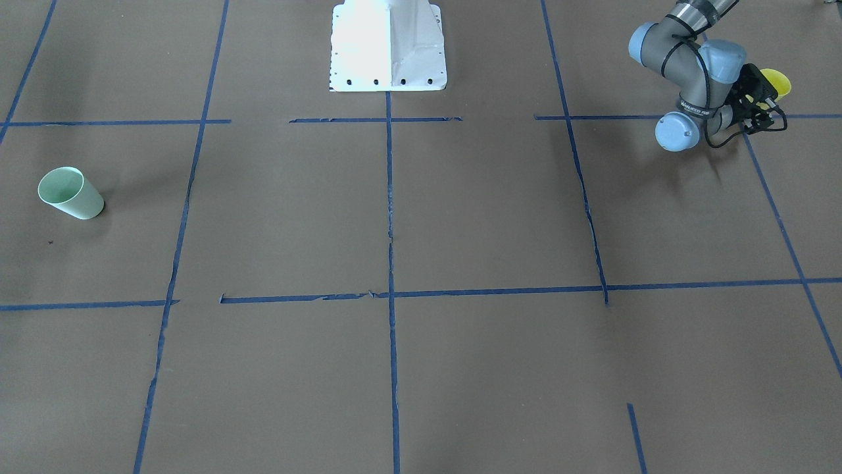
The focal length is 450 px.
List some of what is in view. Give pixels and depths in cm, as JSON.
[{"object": "green plastic cup", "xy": [66, 188], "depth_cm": 85.0}, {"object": "white pedestal column with base", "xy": [376, 45], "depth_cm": 100.0}]
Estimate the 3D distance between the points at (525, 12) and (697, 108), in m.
0.53
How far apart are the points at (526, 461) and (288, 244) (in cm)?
56.7
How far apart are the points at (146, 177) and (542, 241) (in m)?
0.80
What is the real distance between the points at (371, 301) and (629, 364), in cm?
47.2
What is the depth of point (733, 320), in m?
0.84
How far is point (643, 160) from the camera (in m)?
0.98
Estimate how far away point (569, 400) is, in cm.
77.2
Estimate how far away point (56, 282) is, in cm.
81.7
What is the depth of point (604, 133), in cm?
101.1
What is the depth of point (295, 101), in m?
1.01
